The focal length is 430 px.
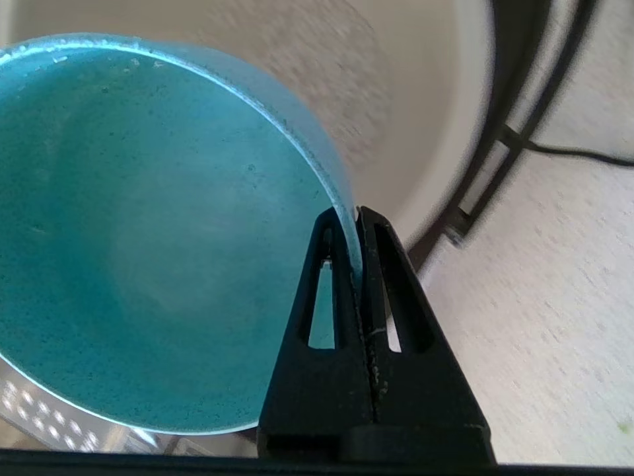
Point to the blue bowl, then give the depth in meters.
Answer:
(105,232), 0.151 meters

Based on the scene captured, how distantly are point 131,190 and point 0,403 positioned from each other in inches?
6.51

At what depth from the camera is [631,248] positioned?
357 millimetres

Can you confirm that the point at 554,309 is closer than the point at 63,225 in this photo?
No

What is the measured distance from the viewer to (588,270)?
36.3cm

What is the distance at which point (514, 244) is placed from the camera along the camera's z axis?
367 millimetres

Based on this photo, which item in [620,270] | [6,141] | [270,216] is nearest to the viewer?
[6,141]

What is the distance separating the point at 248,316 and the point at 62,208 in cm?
7.4

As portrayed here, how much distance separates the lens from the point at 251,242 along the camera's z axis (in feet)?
0.52

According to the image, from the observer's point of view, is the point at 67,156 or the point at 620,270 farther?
the point at 620,270

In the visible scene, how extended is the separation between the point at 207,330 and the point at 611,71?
373 millimetres

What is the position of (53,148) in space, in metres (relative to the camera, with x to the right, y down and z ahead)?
(-0.081, -0.027, 0.128)

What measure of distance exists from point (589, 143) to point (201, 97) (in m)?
0.34

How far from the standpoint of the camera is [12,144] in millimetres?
116

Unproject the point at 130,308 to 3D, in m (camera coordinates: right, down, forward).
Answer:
(-0.069, 0.026, 0.154)

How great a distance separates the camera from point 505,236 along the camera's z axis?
1.203 feet

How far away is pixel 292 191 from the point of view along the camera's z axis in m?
0.15

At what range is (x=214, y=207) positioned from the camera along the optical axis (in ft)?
0.52
